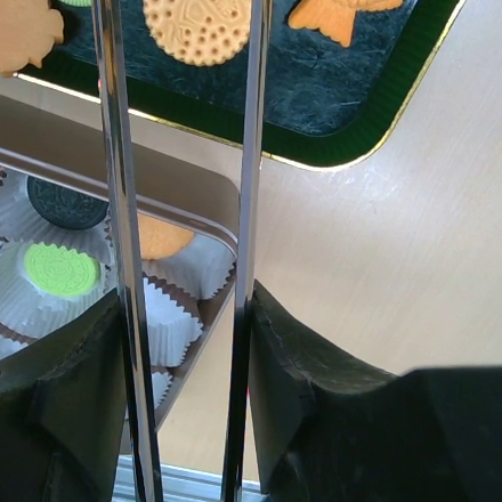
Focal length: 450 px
Operator: The tray near x=318, y=81: left or right of the hand?
Robot: Right.
Operator: Measured only along the gripper's pointing direction, how far away from the fingertips is the round cookies near x=199, y=6, in centimetres?
Robot: 11.0 cm.
Operator: Is the tray near x=318, y=81 beyond where the jaws end up after a 21 cm advance along their pointing direction? True or false?
Robot: False.
Operator: Which way is the round cookies near x=199, y=6 from the fingertips, left or right, and how far, in centimetres?
Robot: Right by 0.3 cm.
